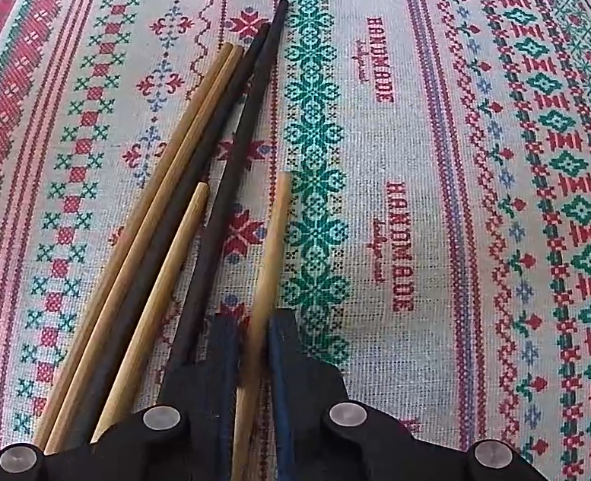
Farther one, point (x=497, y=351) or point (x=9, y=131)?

point (x=9, y=131)

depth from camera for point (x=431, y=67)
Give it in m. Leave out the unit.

0.158

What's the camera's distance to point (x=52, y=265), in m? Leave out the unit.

0.135

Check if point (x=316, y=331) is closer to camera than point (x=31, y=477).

no

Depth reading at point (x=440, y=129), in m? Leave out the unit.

0.149

